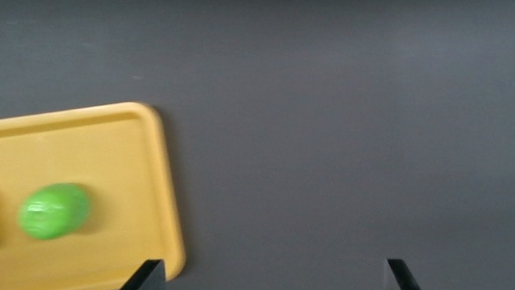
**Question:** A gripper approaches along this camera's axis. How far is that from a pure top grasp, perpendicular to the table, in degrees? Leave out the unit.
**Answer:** 5

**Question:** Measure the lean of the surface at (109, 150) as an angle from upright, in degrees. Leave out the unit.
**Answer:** 89

